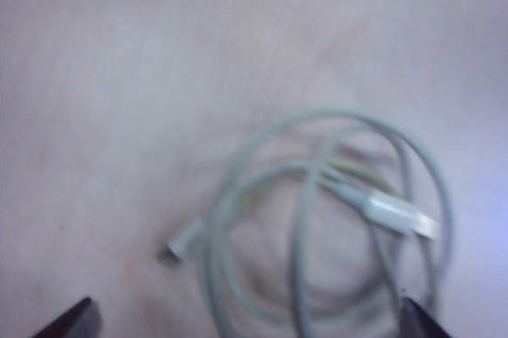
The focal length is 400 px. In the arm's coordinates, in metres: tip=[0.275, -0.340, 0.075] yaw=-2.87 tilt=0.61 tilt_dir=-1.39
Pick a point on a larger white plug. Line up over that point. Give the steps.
Larger white plug: pixel (397, 214)
Going straight down, the gripper lands at: (250, 269)
Error right in the image ~ 0.053 m
Error up in the image ~ 0.020 m
Image right, in the arm's axes = (cos(yaw), sin(yaw)) = (cos(-2.87), sin(-2.87)) = (-0.963, -0.268)
Image up, in the arm's axes = (-sin(yaw), cos(yaw)) = (0.268, -0.963)
Move = error right * image right + error up * image up = 0.053 * (-0.963, -0.268) + 0.020 * (0.268, -0.963) = (-0.046, -0.033) m
New position = tip + move = (0.275, -0.340) + (-0.046, -0.033) = (0.229, -0.373) m
Length of the move = sqrt((-0.046)**2 + (-0.033)**2) = 0.057 m
Lined up before moving (within 0.02 m)? 0.057 >= 0.02, so no
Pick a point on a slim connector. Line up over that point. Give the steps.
Slim connector: pixel (177, 248)
Going straight down, the gripper lands at: (250, 269)
Error right in the image ~ -0.026 m
Error up in the image ~ 0.007 m
Image right, in the arm's axes = (cos(yaw), sin(yaw)) = (cos(-2.87), sin(-2.87)) = (-0.963, -0.268)
Image up, in the arm's axes = (-sin(yaw), cos(yaw)) = (0.268, -0.963)
Move = error right * image right + error up * image up = -0.026 * (-0.963, -0.268) + 0.007 * (0.268, -0.963) = (0.027, 0.000) m
New position = tip + move = (0.275, -0.340) + (0.027, 0.000) = (0.302, -0.340) m
Length of the move = sqrt(0.027**2 + 0.000**2) = 0.027 m
Lined up before moving (within 0.02 m)? 0.027 >= 0.02, so no
